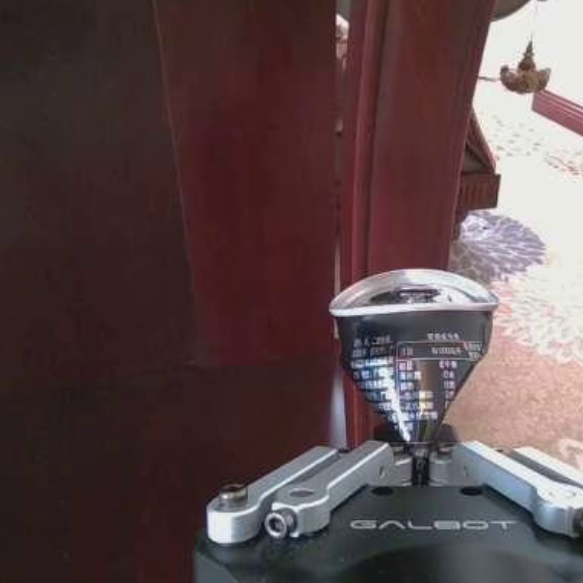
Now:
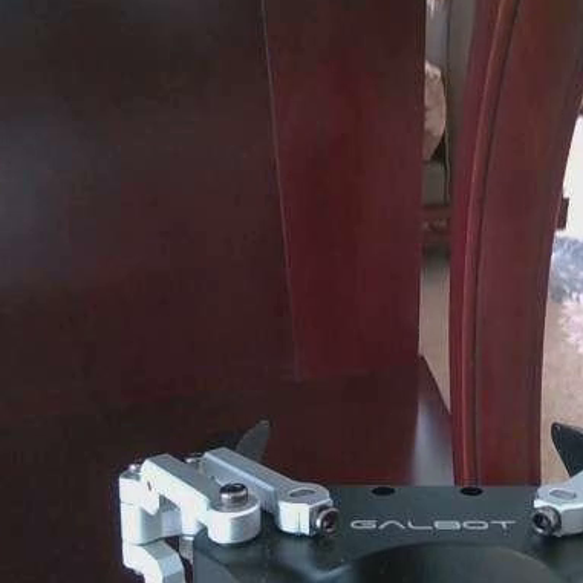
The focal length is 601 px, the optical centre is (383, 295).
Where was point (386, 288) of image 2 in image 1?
[297, 268]
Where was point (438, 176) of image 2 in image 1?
hidden
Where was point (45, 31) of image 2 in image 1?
out of view
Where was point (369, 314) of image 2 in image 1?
[280, 295]
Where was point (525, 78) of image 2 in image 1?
[412, 36]
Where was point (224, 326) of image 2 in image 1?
[117, 308]
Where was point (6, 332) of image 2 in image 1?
out of view
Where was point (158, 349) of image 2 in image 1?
[41, 333]
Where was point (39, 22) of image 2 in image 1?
out of view
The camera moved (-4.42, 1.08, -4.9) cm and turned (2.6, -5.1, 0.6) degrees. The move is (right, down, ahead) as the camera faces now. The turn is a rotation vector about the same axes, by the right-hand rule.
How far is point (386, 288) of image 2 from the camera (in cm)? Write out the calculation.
In image 1: (297, 268)
Lens distortion: small
Corrected for the turn = (297, 268) rotated by (-2.6, 5.1, -0.6) degrees = (351, 296)
Parallax in x = 351 − 386 = -35 px
Pixels from centre = 351 − 383 = -32 px
Depth = (focal length × move right − pixels from centre × move ahead) ÷ parallax = (601 × (-4.42) − (-32) × (-4.9)) ÷ (-35) = (-2656.42 − 156.8) ÷ (-35) = -2813.22 ÷ (-35) = 80.4 cm
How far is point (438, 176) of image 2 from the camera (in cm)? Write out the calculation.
In image 1: hidden, so can't triangulate
Depth by eye ≈ 116.0 cm
